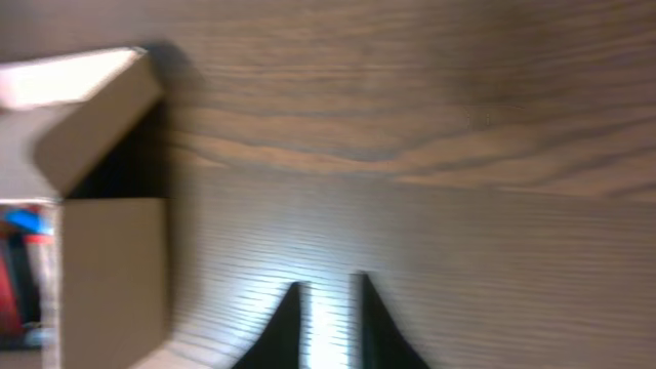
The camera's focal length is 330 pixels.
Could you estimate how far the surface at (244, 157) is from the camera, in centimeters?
28.2 cm
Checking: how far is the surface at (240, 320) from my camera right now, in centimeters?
28.4 cm
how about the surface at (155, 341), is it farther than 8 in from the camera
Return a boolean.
true
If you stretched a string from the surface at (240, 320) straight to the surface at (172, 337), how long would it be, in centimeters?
7.1 cm
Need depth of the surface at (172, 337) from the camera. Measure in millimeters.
299 mm
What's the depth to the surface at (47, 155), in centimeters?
19.7 cm
